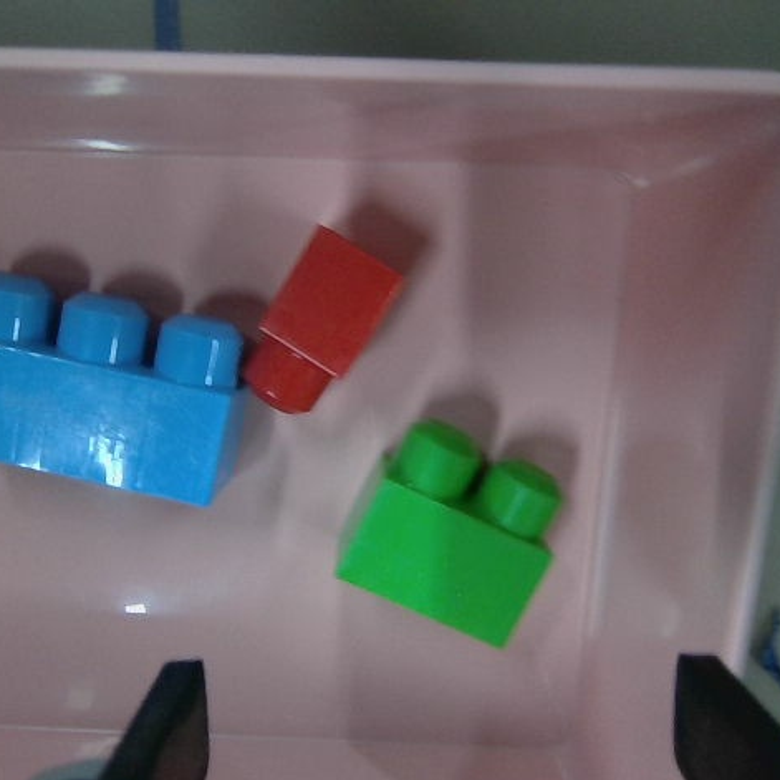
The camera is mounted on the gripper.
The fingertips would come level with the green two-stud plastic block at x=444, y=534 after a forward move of 0.09 m.
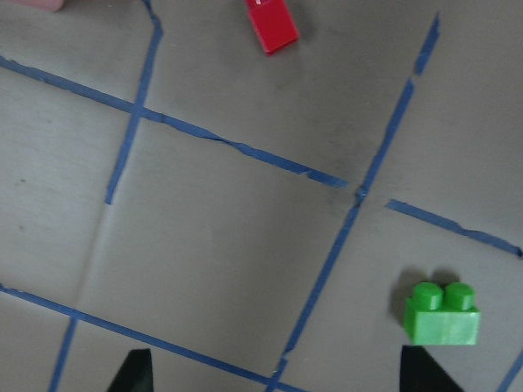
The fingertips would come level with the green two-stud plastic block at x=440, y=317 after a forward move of 0.24 m.
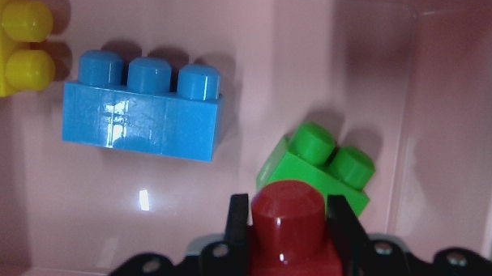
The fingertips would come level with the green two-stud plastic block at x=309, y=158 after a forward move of 0.08 m.
